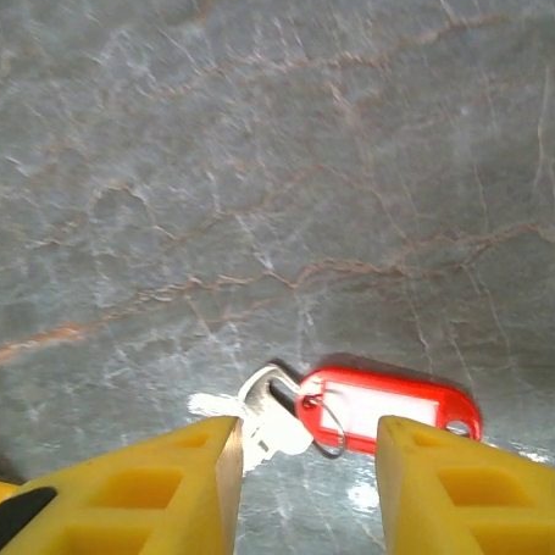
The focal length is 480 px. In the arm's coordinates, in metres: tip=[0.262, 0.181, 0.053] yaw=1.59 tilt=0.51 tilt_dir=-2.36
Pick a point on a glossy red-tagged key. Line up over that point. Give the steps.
Glossy red-tagged key: at (350, 397)
Where the gripper would land: (361, 376)
Gap right in the picture ~ -0.003 m
Gap up in the picture ~ -0.006 m
Picture right, in the arm's axes = (cos(yaw), sin(yaw)) = (cos(1.59), sin(1.59)) = (-0.019, 1.000)
Picture up, in the arm's axes = (-sin(yaw), cos(yaw)) = (-1.000, -0.019)
Move = gap right * picture right + gap up * picture up = -0.003 * (-0.019, 1.000) + (-0.006) * (-1.000, -0.019) = (0.006, -0.003) m
Target = tip + move = (0.262, 0.181) + (0.006, -0.003) = (0.268, 0.178) m
Length of the move = sqrt(0.006**2 + (-0.003)**2) = 0.007 m
Already lined up (within 0.02 m)? 0.007 < 0.02, so yes
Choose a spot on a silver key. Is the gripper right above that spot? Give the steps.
Silver key: at (272, 432)
Where the gripper would land: (361, 376)
Gap right in the picture ~ -0.027 m
Gap up in the picture ~ -0.020 m
Picture right, in the arm's axes = (cos(yaw), sin(yaw)) = (cos(1.59), sin(1.59)) = (-0.019, 1.000)
Picture up, in the arm's axes = (-sin(yaw), cos(yaw)) = (-1.000, -0.019)
Move = gap right * picture right + gap up * picture up = -0.027 * (-0.019, 1.000) + (-0.020) * (-1.000, -0.019) = (0.021, -0.027) m
Target = tip + move = (0.262, 0.181) + (0.021, -0.027) = (0.283, 0.154) m
Length of the move = sqrt(0.021**2 + (-0.027)**2) = 0.034 m
Lined up (within 0.02 m)? 0.034 >= 0.02, so no
